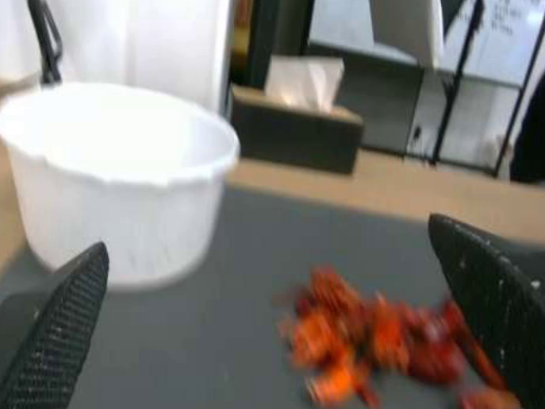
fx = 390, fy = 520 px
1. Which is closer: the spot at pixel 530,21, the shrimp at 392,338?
the shrimp at 392,338
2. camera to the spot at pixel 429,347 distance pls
about 350 mm
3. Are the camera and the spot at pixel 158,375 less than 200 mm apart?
no
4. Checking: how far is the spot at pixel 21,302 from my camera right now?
about 80 mm
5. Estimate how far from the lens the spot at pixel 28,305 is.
about 79 mm
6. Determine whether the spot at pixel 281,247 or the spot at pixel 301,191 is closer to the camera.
the spot at pixel 281,247
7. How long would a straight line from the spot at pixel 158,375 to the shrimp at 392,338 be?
about 194 mm
